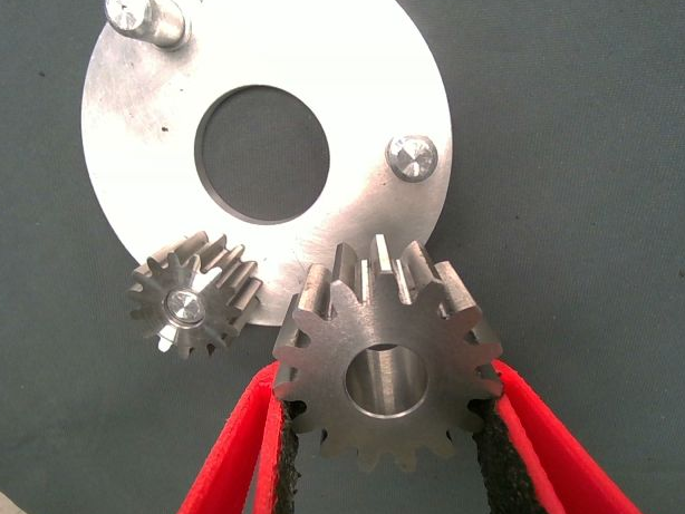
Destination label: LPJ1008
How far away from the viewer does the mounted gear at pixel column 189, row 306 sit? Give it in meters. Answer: 0.146 meters.
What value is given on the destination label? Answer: The destination label gives the value LPJ1008.
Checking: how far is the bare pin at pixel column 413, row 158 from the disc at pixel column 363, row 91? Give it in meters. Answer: 0.028 meters.
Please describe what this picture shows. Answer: A gripper with red fingers holds a silver-grey toothed gear in front of a round metal plate that has a central hole, upright pins and a smaller gear, all against a dark surface.
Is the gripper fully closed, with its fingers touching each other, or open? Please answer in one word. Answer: Open
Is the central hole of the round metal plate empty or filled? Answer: The central hole of the round metal plate is empty.
